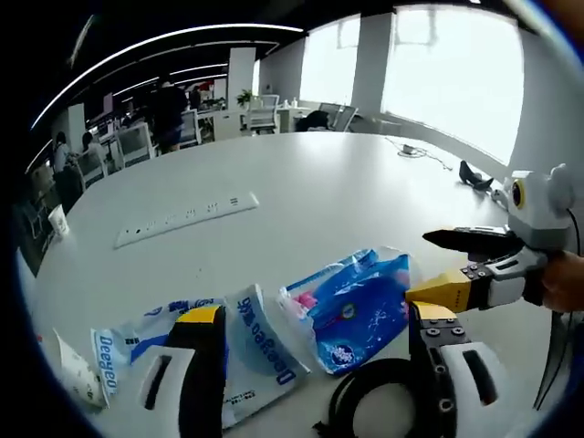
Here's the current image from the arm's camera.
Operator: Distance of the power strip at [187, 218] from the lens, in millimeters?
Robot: 287 mm
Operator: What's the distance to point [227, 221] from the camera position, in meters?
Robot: 0.290 m
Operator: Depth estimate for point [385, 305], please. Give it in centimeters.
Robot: 17.3 cm
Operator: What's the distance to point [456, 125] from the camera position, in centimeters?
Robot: 136.1 cm
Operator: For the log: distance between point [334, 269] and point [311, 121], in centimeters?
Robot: 236.8 cm
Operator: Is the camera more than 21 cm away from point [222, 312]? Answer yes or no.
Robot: No
